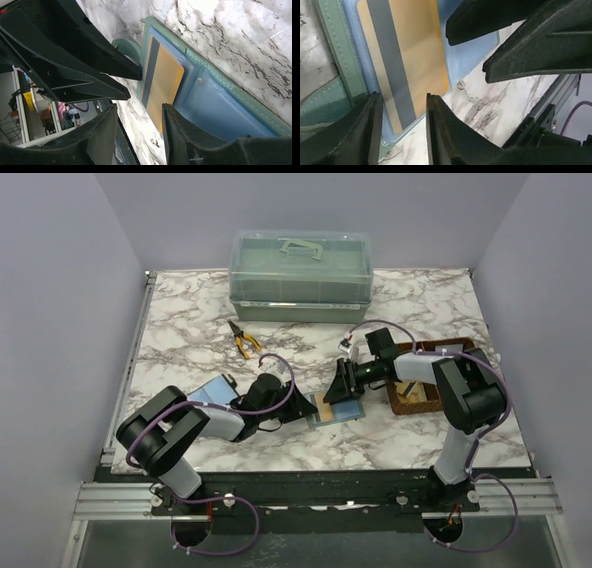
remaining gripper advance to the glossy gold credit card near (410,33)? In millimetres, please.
34 millimetres along the approach axis.
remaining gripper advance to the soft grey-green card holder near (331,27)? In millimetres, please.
12 millimetres along the approach axis.
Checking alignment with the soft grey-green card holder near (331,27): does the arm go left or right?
Easy: left.
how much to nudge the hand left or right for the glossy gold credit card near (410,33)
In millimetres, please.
4 millimetres right or so.
